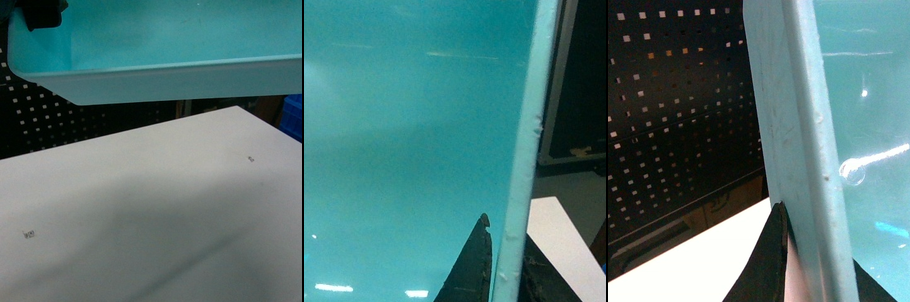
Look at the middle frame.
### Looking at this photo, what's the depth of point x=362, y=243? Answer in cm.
16.7 cm

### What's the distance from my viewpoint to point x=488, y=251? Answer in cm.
8.1 cm

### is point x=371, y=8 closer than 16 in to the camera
yep

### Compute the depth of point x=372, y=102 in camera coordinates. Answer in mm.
179 mm

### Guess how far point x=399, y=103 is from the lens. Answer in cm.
17.5 cm

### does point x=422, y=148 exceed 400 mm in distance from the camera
nope

